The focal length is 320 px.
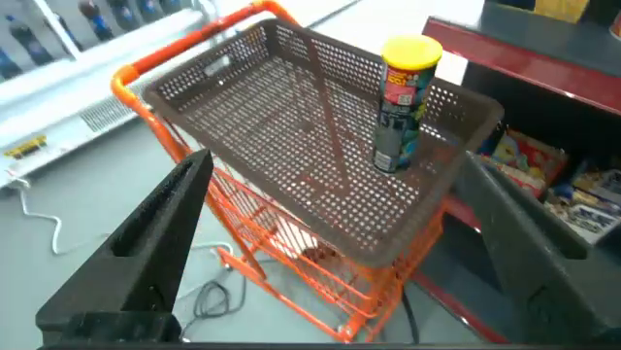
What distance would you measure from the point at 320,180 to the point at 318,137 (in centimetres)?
9.1

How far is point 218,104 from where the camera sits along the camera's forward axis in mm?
636

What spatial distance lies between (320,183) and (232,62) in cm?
33.5

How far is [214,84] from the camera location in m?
0.655

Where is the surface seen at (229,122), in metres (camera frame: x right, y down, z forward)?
(-0.155, -0.108, 0.611)

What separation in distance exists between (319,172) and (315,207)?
68 millimetres

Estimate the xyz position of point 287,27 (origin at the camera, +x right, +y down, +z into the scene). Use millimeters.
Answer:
(-46, -308, 644)

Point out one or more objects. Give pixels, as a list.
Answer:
- cart (184, 67)
- brown basket (290, 185)

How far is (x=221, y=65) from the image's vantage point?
64.8 cm

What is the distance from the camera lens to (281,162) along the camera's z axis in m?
0.556

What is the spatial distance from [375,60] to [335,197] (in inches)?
10.17

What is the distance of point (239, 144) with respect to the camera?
22.98 inches

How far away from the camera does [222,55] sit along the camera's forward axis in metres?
0.641

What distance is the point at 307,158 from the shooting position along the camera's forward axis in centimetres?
55.8

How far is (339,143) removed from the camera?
56.9 centimetres
